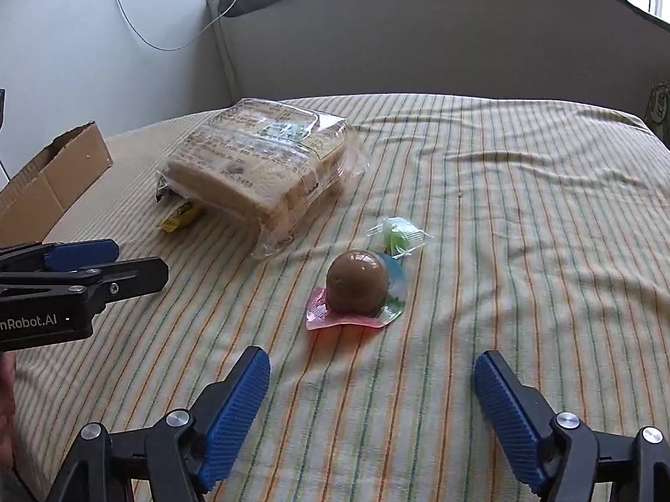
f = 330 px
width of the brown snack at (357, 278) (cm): 2.5
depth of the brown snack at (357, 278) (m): 0.130
